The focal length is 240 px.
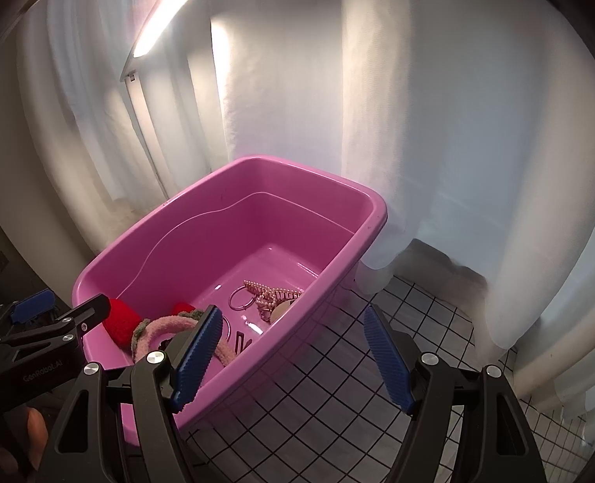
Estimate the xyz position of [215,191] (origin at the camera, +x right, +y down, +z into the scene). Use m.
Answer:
(-0.124, -0.076, 0.344)

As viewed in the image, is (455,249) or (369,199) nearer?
(369,199)

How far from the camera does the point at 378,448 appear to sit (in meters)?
0.211

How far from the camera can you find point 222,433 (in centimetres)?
23.7

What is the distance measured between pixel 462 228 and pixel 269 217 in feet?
1.032

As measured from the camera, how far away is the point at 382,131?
0.689 ft

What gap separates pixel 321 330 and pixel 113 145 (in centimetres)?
56.0

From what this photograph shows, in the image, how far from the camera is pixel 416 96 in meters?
0.164

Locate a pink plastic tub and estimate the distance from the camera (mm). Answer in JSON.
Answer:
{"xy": [374, 217], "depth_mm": 235}

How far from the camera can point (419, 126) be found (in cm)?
18.5

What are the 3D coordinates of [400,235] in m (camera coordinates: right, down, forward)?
(0.132, -0.009, 0.289)

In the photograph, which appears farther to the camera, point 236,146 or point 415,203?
point 236,146

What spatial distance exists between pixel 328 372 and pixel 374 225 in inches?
8.43

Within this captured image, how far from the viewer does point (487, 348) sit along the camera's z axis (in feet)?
0.781

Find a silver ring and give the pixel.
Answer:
[240,299]

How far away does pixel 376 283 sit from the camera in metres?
0.367

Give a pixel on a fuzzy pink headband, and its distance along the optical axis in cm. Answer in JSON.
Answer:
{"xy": [167, 326], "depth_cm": 27.2}

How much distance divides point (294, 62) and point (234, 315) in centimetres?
40.3

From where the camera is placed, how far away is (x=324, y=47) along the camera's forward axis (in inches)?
9.59

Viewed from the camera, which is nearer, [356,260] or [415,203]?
[356,260]

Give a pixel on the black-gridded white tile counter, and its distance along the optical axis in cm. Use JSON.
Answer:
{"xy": [331, 396], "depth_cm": 27.4}
